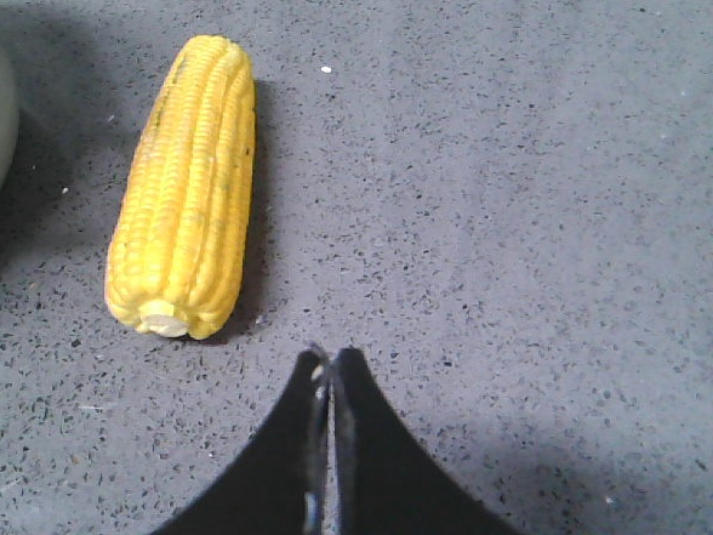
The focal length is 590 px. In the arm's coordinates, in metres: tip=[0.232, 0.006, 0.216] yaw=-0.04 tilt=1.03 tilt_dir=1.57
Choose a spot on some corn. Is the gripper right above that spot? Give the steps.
Corn: at (175, 256)
Where the gripper would land: (356, 521)
Gap right in the picture ≈ -0.058 m
Gap up in the picture ≈ 0.078 m
Picture right, in the arm's axes = (cos(yaw), sin(yaw)) = (cos(-0.04), sin(-0.04)) = (0.999, -0.040)
Picture up, in the arm's axes = (-sin(yaw), cos(yaw)) = (0.040, 0.999)
Move = gap right × picture right + gap up × picture up = -0.058 × (0.999, -0.040) + 0.078 × (0.040, 0.999) = (-0.055, 0.080) m
Target = tip + move = (0.232, 0.006) + (-0.055, 0.080) = (0.177, 0.086) m
Distance to move = √((-0.055)² + 0.080²) = 0.097 m
Lined up (within 0.02 m)? 0.097 ≥ 0.02, so no
